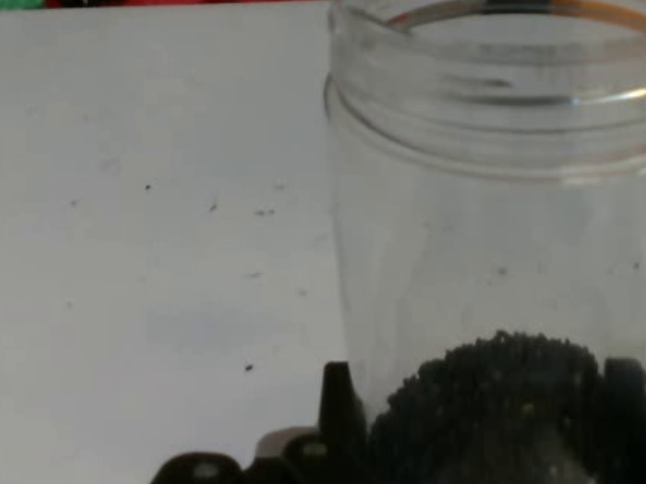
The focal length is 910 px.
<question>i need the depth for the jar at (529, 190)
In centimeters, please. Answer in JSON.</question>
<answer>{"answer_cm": 12}</answer>
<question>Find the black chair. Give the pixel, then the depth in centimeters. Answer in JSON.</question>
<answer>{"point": null, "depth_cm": null}</answer>
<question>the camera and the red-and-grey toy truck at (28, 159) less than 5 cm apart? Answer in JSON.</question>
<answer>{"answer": null}</answer>
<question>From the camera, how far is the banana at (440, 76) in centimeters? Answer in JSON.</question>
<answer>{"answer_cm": null}</answer>
